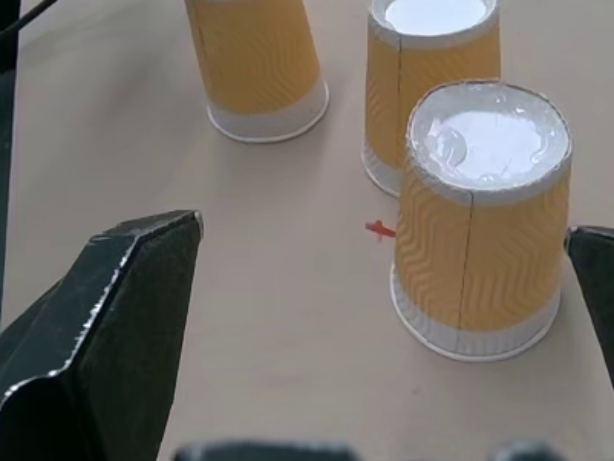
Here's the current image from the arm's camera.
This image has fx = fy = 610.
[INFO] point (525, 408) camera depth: 22.9 centimeters
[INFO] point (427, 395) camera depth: 23.7 centimeters
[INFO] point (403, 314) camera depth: 25.4 centimeters
